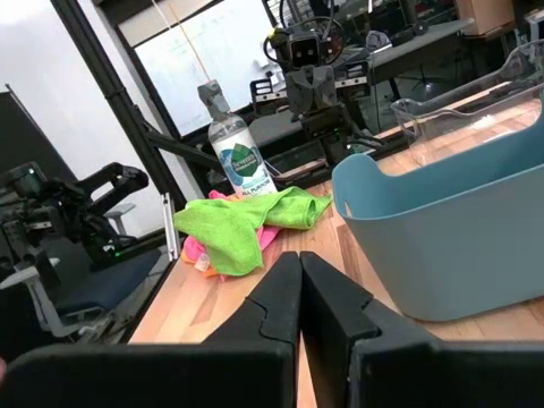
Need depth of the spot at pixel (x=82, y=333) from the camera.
171.4 cm or so.
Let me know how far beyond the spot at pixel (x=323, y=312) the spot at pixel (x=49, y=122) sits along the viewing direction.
284.3 cm.
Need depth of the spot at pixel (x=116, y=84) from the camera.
Its depth is about 71.5 cm.
